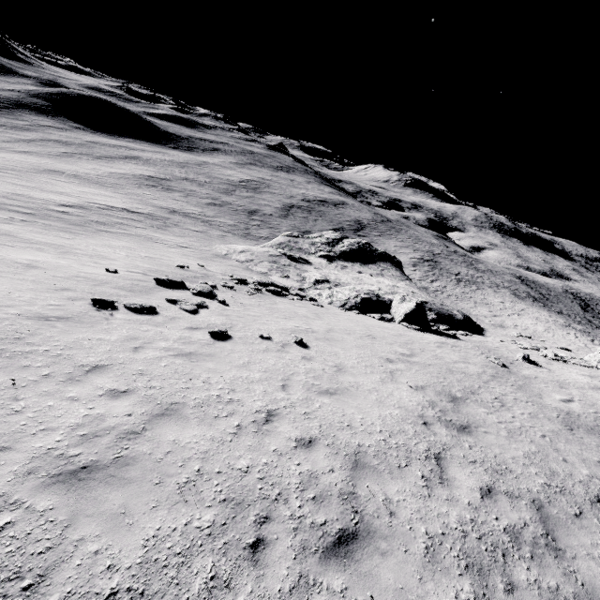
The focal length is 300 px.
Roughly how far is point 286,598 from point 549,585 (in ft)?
15.2

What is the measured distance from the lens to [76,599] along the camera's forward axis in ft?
10.8

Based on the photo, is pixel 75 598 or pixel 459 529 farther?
pixel 459 529

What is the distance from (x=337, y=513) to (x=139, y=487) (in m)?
3.24

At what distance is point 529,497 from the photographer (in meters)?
6.79

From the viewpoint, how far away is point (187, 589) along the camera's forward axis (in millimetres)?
3645

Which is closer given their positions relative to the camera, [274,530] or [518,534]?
[274,530]

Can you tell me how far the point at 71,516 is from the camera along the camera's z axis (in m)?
3.98

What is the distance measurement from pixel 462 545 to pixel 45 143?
9887 cm

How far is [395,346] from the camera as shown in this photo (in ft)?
47.8

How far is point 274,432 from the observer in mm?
6441

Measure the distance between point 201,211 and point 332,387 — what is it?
47.4 metres

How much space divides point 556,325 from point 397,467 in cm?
5154

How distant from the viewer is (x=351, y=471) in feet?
20.0

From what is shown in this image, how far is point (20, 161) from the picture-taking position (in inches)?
1895

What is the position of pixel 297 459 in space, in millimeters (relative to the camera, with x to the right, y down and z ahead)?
(-47, 3172, 5953)

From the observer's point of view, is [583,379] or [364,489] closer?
[364,489]

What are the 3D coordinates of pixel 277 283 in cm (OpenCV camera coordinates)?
(-177, -127, 2316)

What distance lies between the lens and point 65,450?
15.7ft

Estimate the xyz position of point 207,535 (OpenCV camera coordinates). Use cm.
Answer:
(-131, 333, 424)

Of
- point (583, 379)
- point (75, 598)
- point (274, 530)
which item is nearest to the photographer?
point (75, 598)

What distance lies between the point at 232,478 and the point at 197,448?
879mm

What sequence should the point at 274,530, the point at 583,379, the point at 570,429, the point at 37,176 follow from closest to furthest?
the point at 274,530
the point at 570,429
the point at 583,379
the point at 37,176
